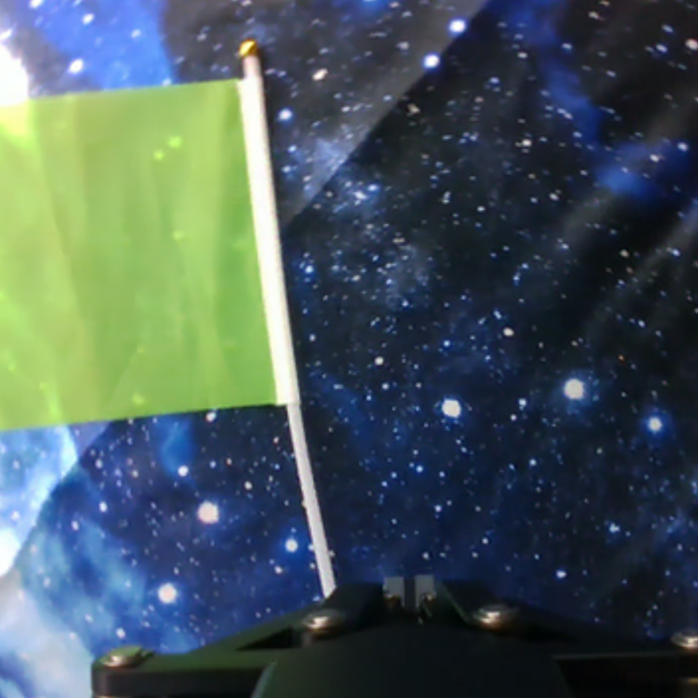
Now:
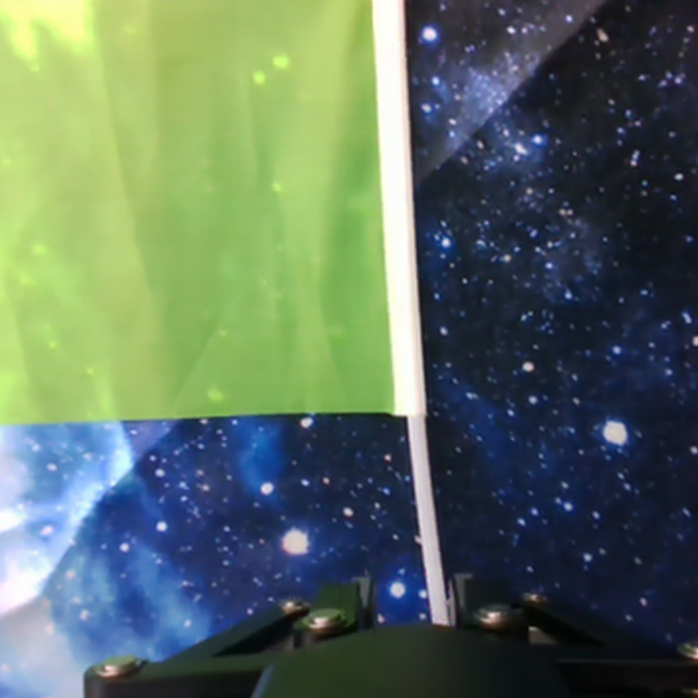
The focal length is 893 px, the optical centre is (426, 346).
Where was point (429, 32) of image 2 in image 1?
[284, 113]
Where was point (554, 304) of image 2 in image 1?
[395, 311]
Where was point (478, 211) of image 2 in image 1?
[332, 243]
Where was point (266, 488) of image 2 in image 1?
[182, 471]
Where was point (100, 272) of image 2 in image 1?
[46, 310]
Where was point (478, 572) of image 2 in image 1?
[356, 527]
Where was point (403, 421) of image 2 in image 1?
[284, 409]
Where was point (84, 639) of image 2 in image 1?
[48, 602]
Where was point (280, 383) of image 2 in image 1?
[187, 386]
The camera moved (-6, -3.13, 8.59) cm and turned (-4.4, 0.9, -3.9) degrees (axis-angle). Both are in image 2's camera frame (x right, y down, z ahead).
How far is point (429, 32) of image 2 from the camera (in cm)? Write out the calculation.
Same point in image 1: (284, 113)
Lens distortion: small
Without the rotation = (284, 113) rotated by (4.4, -0.9, 3.9) degrees = (285, 28)
Parallax in x = 285 - 429 = -144 px
Pixels from centre = 285 - 426 = -141 px
Depth = (focal length * move right - pixels from centre * move ahead) / parallax = (893 * (-6) - (-141) * 8.59) / (-144) = (-5358 - (-1211.19)) / (-144) = -4146.81 / (-144) = 28.8 cm
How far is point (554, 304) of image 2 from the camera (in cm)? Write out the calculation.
Same point in image 1: (395, 311)
Lens distortion: small
Without the rotation = (395, 311) rotated by (4.4, -0.9, 3.9) degrees = (386, 239)
Parallax in x = 386 - 554 = -168 px
Pixels from centre = 386 - 426 = -40 px
Depth = (focal length * move right - pixels from centre * move ahead) / parallax = (893 * (-6) - (-40) * 8.59) / (-168) = (-5358 - (-343.6)) / (-168) = -5014.4 / (-168) = 29.8 cm
